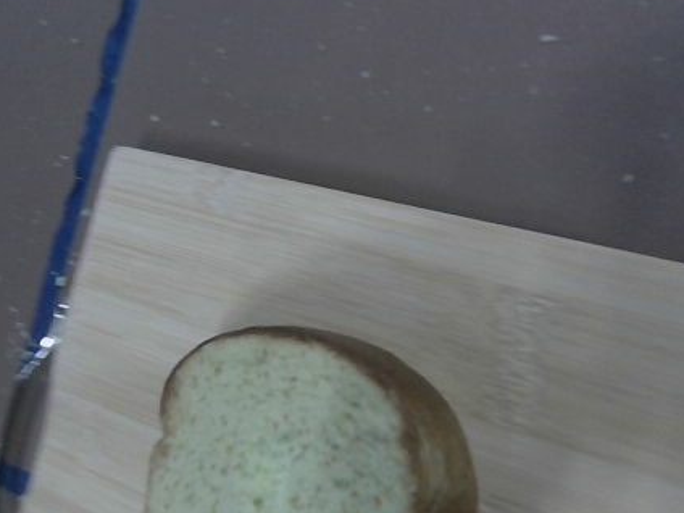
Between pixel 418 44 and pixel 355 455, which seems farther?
pixel 418 44

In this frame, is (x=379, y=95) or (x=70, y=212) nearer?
(x=379, y=95)

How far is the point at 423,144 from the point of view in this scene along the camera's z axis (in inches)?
9.78

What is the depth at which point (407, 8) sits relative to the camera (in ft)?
0.850

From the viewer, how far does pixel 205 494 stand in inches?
6.93

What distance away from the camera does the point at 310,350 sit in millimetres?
169

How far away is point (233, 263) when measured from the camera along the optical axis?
0.832 feet

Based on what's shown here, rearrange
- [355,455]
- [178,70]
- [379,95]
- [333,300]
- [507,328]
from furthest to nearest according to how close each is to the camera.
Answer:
[178,70] > [379,95] > [333,300] > [507,328] > [355,455]

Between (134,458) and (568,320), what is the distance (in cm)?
15.0

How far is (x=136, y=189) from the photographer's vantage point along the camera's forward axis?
0.904 feet

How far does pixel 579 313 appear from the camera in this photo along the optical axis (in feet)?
0.665

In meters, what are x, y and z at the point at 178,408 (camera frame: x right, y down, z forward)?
(-0.042, 0.039, 0.190)

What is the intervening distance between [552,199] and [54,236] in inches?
7.71

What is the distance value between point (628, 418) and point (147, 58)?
0.738 feet

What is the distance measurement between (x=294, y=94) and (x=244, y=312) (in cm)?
8.2

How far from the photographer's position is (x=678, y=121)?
0.215 metres

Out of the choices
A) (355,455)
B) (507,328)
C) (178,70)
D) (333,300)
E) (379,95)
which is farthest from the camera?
(178,70)

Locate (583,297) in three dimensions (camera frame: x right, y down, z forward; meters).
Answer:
(0.066, 0.011, 0.203)

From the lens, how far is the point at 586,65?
230mm

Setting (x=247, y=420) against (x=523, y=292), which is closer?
(x=247, y=420)

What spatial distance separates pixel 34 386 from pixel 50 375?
0.037ft

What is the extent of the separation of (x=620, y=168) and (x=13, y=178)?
9.53 inches

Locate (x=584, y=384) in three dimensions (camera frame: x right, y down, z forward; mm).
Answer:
(65, 34, 197)
